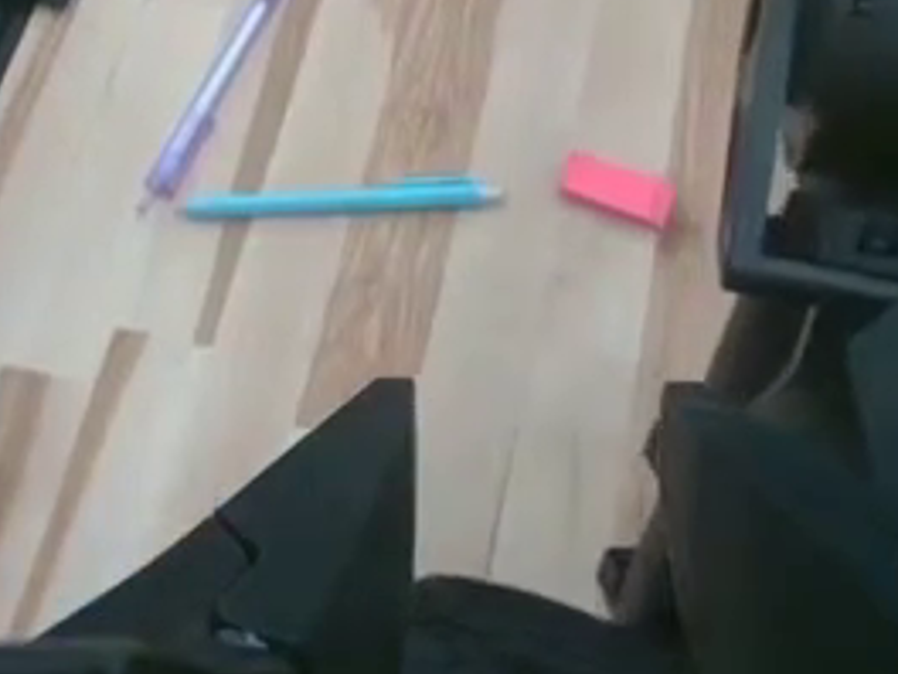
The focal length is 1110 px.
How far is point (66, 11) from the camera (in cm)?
55.3
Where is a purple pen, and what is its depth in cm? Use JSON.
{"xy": [195, 124], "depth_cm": 51.7}
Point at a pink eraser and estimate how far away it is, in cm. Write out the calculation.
Position in the image: (603, 185)
Opposite edges: (566, 169), (671, 209)
Span in the image = √((671 − 566)² + (209 − 169)²) = 112 px
Real span ≈ 4.9 cm
Distance from the camera = focal length × real span / span in the image = 1110 × 4.9 / 112 = 48.6 cm
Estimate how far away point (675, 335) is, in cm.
46.5
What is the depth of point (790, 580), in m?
0.076
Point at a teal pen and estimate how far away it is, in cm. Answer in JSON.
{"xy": [443, 192], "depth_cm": 49.3}
